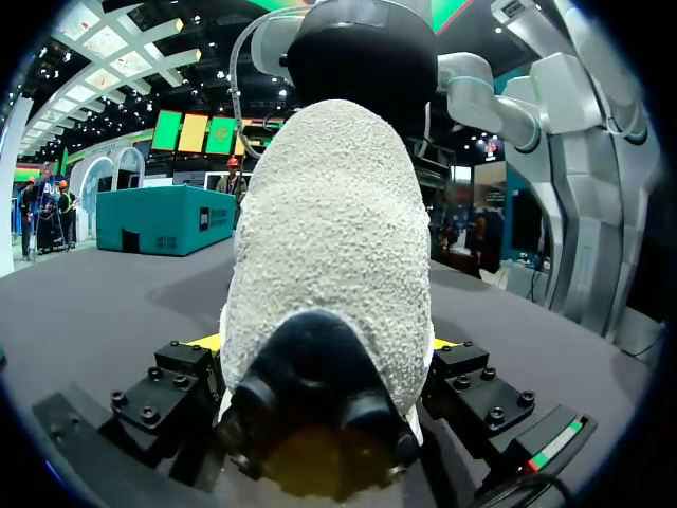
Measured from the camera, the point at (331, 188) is 6.5 centimetres away.
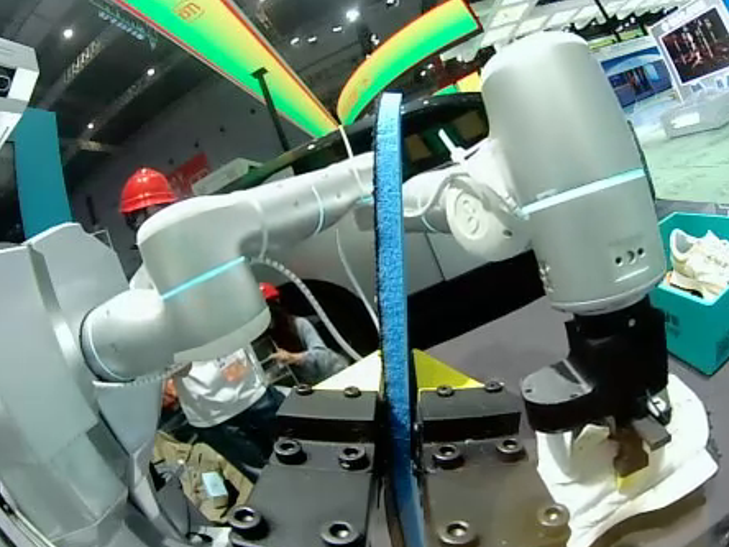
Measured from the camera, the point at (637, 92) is 492.5 centimetres away.
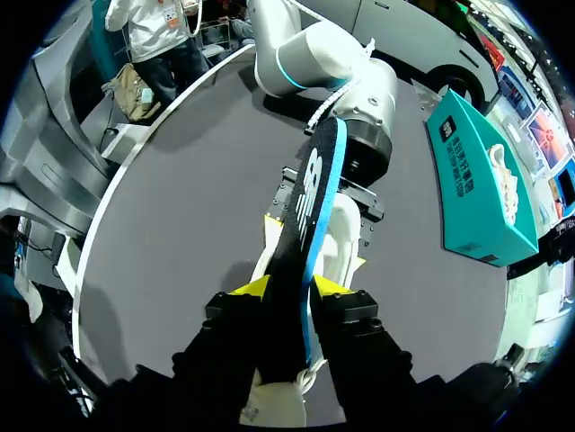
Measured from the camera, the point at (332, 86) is 25.8 centimetres away.
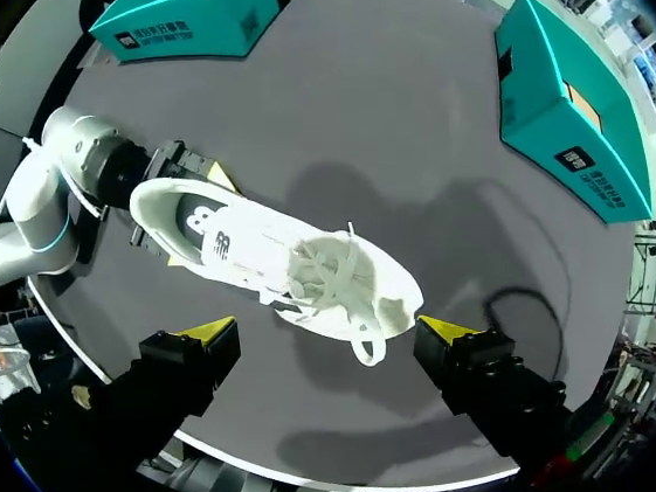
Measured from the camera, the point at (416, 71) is 27.4 centimetres away.
